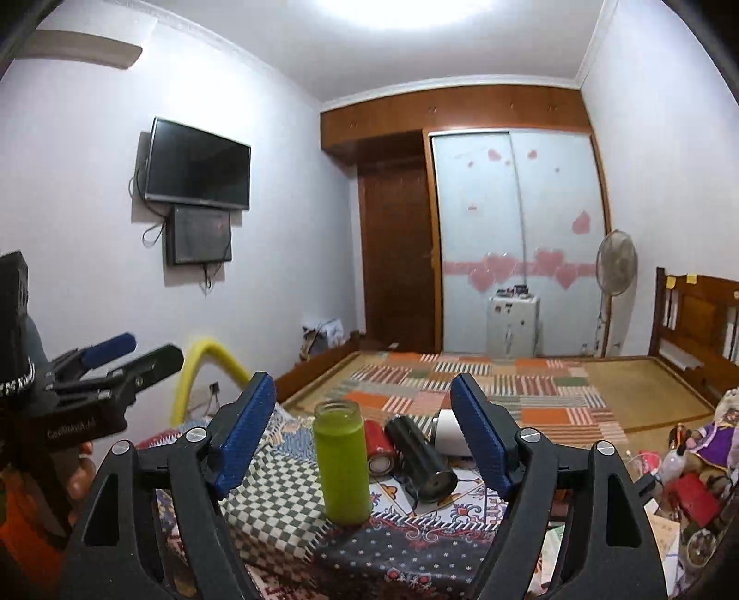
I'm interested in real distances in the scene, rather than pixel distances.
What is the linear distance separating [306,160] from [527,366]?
231.5cm

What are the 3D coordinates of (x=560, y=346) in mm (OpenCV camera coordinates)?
(1651, 334, 1934)

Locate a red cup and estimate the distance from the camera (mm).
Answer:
(379,444), 427 mm

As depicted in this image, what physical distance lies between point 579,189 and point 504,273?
1011 mm

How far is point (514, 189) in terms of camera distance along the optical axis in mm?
1926

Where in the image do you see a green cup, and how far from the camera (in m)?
[343,461], 0.292 m

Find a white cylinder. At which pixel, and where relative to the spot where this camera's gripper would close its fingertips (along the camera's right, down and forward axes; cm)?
[446, 429], offset (14.3, 17.1, 30.4)

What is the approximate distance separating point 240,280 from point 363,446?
1.59 m

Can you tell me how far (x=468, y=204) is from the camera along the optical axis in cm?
211.4

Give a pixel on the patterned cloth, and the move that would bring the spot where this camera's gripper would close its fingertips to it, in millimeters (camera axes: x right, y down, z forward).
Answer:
[276, 497], offset (-133, 263, 229)

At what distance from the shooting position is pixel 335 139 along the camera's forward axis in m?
2.43

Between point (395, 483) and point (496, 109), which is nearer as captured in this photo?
point (395, 483)

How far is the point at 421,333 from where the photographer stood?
300.6cm

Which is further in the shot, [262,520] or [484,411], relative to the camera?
[262,520]

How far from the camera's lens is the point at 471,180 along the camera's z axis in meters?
2.06

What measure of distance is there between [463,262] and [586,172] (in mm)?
1404

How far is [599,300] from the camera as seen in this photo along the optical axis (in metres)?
1.74

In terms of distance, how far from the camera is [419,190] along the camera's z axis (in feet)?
9.17

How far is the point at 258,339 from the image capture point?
1819mm

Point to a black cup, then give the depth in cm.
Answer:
(420, 456), 37.9 cm

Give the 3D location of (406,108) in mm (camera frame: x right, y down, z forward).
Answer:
(405, -1786, 2105)

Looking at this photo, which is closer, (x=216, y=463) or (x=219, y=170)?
(x=216, y=463)
